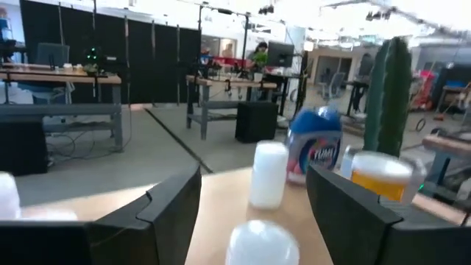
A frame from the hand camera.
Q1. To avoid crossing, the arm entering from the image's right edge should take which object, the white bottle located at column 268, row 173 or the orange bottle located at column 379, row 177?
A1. The orange bottle

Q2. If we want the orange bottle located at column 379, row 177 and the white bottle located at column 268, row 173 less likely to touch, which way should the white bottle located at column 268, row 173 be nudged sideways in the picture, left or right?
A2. Left

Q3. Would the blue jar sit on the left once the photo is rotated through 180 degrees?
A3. Yes

